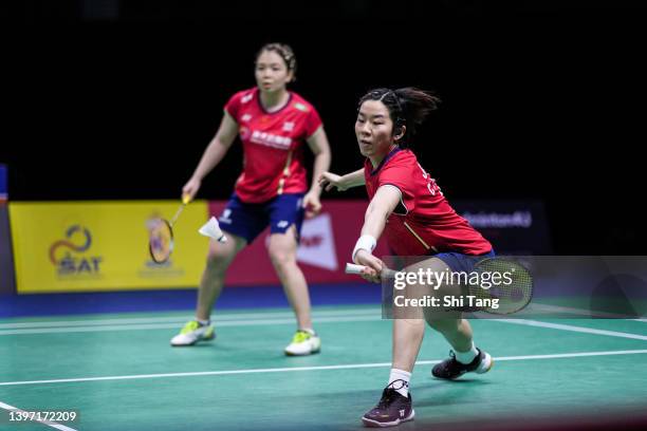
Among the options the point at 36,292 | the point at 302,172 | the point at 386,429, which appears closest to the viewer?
the point at 386,429

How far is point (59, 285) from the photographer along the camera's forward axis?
20937mm

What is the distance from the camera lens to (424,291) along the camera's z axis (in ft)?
31.0

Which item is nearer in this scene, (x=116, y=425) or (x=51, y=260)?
(x=116, y=425)

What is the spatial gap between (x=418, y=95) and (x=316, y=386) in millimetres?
1756

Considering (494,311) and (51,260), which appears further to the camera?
(51,260)

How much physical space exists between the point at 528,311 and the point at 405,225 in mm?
7301

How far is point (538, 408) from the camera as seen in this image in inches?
377

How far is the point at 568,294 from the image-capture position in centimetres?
2047

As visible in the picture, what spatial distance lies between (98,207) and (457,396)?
1149 centimetres

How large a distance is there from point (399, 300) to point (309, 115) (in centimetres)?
467

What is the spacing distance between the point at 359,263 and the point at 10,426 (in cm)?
162

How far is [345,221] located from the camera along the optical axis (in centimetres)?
2308

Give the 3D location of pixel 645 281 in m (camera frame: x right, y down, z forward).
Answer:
(3.32, 0.68, 22.53)

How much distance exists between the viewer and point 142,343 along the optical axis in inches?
562

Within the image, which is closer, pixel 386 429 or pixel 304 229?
pixel 386 429

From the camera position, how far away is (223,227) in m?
13.8

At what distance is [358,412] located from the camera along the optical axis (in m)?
9.55

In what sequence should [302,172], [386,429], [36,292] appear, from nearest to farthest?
[386,429] → [302,172] → [36,292]

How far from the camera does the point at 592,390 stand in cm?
1045

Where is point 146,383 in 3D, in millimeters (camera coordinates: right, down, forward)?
(-900, 857, 11102)

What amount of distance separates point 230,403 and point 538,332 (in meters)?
5.39

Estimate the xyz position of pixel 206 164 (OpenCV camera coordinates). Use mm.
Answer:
(-766, -336, 14328)
